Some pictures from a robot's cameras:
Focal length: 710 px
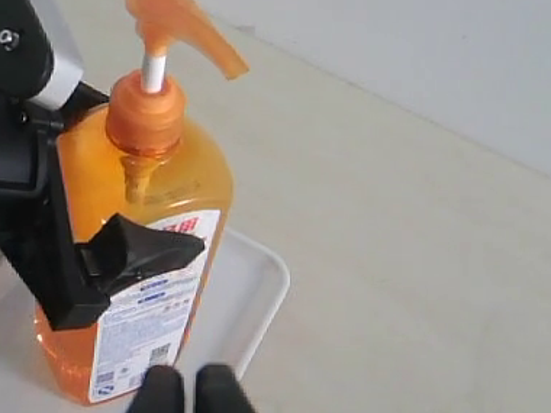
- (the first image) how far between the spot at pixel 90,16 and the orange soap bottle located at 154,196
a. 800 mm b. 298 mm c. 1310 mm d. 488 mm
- d
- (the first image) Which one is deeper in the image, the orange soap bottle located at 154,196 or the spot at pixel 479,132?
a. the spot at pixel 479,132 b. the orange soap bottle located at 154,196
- a
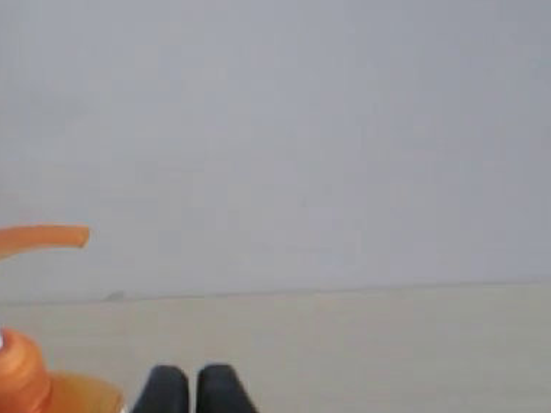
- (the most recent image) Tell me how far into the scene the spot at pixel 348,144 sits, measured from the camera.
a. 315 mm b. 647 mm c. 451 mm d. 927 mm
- b
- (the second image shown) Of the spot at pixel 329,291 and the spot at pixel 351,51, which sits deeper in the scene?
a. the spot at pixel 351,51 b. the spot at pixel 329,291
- b
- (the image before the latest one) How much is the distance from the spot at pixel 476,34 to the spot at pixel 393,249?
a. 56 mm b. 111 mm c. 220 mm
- c
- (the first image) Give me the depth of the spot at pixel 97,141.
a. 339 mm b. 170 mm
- a
